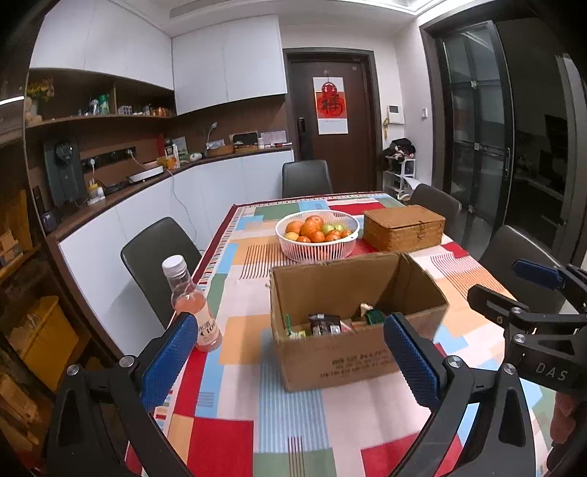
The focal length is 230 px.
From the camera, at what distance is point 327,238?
61.9cm

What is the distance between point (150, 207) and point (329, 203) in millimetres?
1024

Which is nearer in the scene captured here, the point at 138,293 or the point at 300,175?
the point at 138,293

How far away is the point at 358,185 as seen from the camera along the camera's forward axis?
8.490 ft

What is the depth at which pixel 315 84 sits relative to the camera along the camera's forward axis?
6.712 feet

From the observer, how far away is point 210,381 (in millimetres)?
322

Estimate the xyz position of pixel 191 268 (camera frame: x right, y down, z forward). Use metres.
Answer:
(-0.446, 0.127, 0.912)

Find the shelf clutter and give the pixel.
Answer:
(119, 109)

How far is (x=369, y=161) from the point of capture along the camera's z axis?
244.9cm

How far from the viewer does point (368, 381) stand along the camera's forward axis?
302 millimetres

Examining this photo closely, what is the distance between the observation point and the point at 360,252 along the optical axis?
2.185 feet

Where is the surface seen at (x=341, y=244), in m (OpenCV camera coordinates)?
(0.130, 0.014, 0.603)

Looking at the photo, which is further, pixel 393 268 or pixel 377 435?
pixel 393 268

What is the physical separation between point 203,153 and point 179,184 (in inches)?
28.73

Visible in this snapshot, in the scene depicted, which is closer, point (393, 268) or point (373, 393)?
point (373, 393)

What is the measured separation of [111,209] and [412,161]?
2483 millimetres

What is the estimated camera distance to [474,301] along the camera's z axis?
0.11 m

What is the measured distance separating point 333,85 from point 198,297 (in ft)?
8.33
